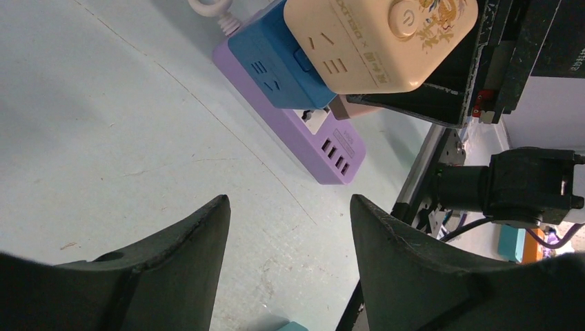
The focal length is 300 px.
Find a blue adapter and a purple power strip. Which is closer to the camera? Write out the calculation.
Blue adapter: at (263, 44), depth ≈ 17.1 cm
Purple power strip: at (330, 151), depth ≈ 26.1 cm
Depths: 17.1 < 26.1
Closer: blue adapter
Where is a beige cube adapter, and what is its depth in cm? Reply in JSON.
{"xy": [377, 43], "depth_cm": 11.6}
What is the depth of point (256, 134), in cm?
24.5
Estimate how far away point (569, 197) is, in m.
0.294
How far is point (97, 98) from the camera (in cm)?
17.5
